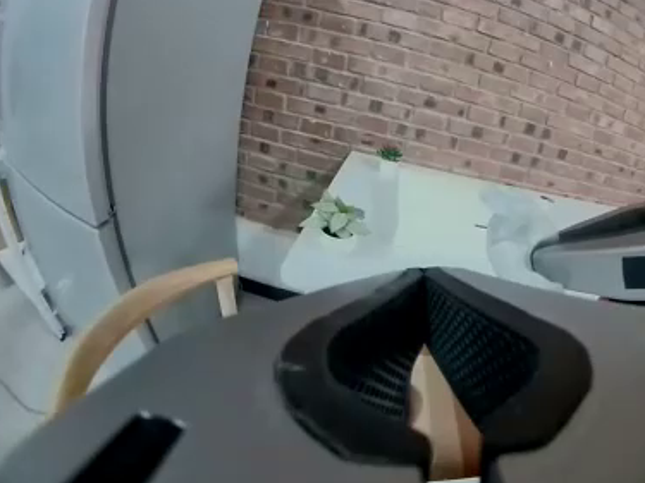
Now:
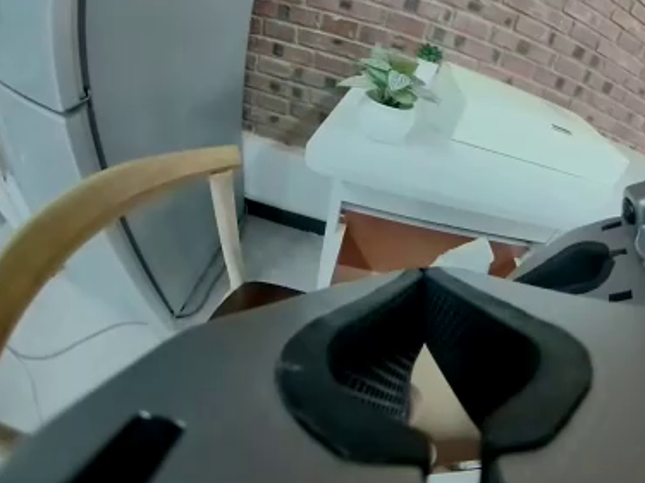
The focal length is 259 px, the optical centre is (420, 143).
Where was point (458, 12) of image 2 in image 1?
[416, 110]
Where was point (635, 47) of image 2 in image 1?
[584, 113]
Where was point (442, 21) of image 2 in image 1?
[403, 118]
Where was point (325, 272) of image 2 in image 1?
hidden
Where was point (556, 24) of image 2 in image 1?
[505, 108]
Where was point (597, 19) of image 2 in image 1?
[543, 97]
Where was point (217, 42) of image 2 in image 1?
[212, 149]
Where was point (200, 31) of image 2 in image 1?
[198, 145]
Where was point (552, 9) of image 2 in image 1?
[500, 95]
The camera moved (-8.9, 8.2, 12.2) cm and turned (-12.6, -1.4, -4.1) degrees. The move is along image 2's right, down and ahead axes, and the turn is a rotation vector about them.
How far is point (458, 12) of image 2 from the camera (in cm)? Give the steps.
Same point in image 1: (416, 110)
Lens distortion: too large to triangulate
Estimated depth ~ 71.3 cm
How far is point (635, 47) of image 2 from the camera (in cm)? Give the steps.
Same point in image 1: (584, 113)
Lens distortion: too large to triangulate
Estimated depth ~ 76.2 cm
